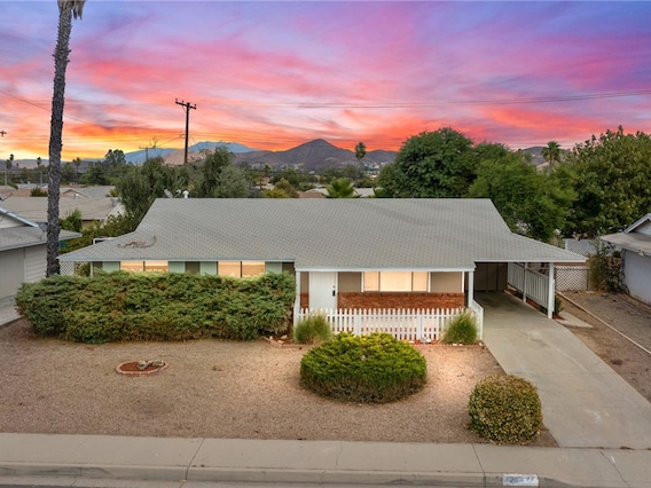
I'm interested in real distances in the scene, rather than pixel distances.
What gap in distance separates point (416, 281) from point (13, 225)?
1833 centimetres

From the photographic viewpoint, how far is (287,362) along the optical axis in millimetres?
14134

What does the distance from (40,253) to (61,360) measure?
1168 cm

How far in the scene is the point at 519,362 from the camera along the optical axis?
1434 cm

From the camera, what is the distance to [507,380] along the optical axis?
9942 mm

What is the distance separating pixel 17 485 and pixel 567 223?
32951 millimetres

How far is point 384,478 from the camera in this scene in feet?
27.4

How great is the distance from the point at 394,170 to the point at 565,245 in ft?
59.6

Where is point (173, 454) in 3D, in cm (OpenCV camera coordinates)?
(-253, 350, 901)

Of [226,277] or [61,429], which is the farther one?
[226,277]

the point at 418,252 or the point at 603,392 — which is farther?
the point at 418,252

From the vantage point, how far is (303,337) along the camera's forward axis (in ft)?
52.6

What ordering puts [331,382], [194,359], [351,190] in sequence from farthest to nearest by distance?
[351,190] > [194,359] > [331,382]

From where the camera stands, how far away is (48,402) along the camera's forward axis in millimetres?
11260

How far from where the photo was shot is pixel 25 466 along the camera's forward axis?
8667mm

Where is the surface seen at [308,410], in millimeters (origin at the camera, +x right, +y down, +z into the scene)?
(-335, 3379, 10913)

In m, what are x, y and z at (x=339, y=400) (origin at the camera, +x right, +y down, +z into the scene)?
(0.31, 3.33, 11.46)

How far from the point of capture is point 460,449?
9193 mm

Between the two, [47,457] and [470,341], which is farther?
[470,341]

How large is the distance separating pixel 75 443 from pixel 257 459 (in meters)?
3.26

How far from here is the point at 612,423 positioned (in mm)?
10440

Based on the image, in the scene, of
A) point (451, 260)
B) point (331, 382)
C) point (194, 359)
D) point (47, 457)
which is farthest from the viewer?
point (451, 260)

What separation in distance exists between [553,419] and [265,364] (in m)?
6.96
